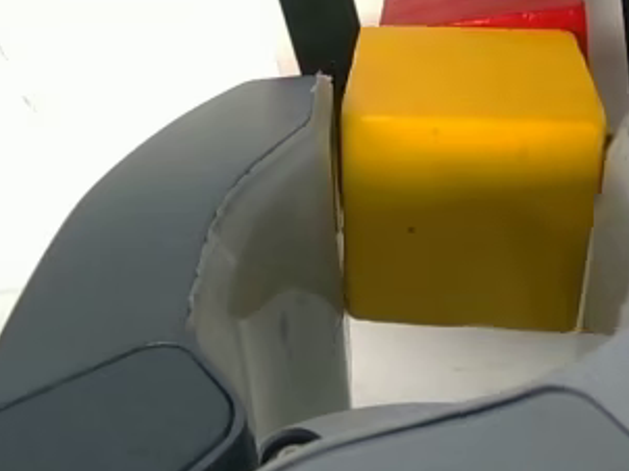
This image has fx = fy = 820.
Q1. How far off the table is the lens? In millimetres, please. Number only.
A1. 191

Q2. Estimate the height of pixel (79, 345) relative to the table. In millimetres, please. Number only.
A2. 137

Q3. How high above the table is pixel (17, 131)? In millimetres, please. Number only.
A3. 0

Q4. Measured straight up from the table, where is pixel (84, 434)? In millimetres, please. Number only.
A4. 146

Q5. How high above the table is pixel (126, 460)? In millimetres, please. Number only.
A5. 149

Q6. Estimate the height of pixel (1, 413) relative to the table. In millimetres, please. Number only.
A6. 145

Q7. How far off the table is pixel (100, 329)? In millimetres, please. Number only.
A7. 135

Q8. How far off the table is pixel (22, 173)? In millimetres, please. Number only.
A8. 0

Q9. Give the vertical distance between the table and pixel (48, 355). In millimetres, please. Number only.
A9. 138

